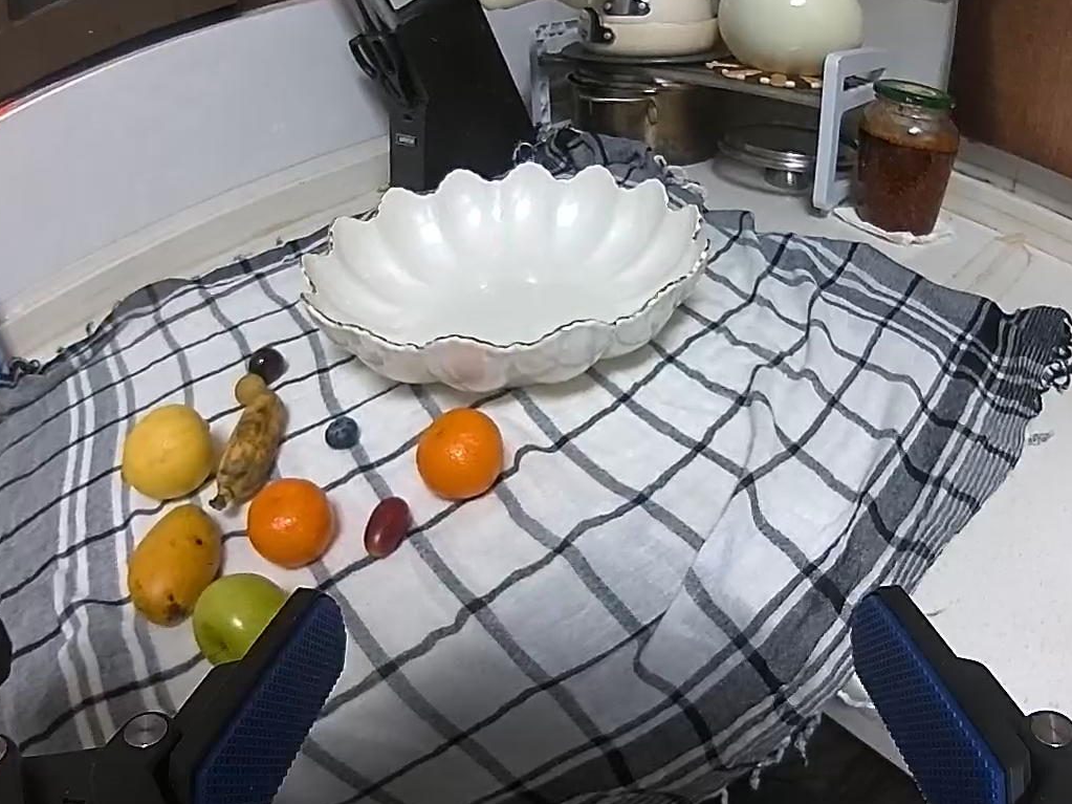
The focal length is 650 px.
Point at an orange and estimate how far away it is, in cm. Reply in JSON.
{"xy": [462, 454], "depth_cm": 31.4}
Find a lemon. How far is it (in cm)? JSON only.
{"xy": [166, 454], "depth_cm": 31.0}
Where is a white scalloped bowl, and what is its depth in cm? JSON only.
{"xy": [521, 279], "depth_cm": 50.8}
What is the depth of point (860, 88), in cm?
54.1
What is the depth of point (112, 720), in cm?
21.8
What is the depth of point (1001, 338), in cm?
41.9
